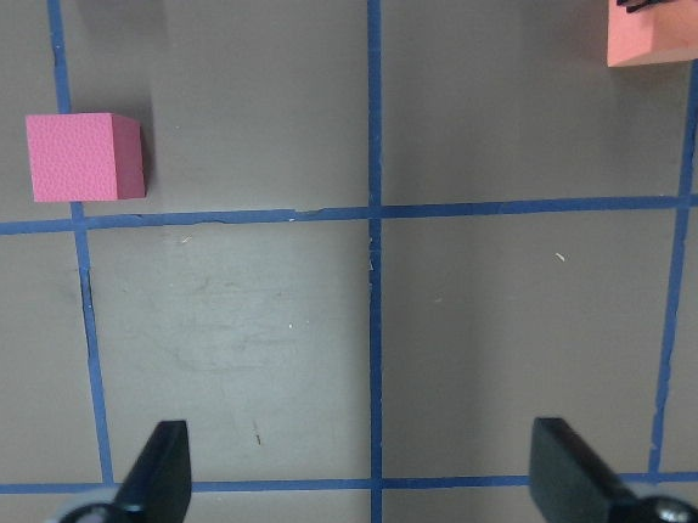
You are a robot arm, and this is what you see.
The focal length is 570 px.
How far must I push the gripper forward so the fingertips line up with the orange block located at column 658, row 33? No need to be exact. Approx. 25 cm
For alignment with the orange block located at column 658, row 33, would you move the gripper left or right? Right
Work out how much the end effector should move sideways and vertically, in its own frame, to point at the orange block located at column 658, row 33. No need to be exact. Right: 20 cm, up: 16 cm
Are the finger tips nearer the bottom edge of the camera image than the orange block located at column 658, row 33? Yes
